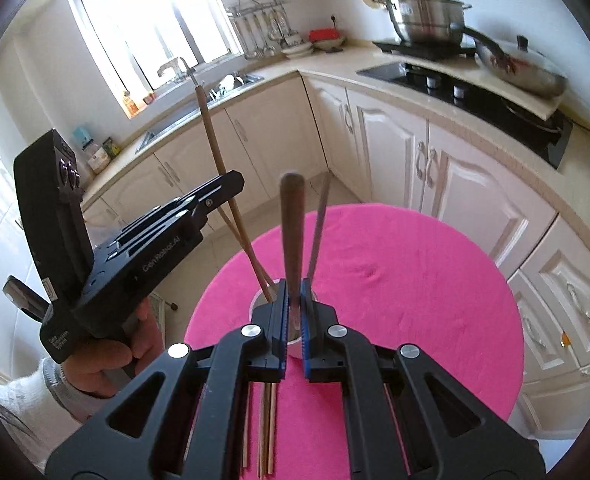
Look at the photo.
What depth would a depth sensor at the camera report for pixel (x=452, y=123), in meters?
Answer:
0.397
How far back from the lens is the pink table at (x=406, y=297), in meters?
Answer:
0.313
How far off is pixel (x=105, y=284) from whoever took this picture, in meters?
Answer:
0.074
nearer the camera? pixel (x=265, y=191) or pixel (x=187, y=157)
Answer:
pixel (x=187, y=157)
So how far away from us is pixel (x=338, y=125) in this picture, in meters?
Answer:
1.011
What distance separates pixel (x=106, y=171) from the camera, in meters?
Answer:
1.078
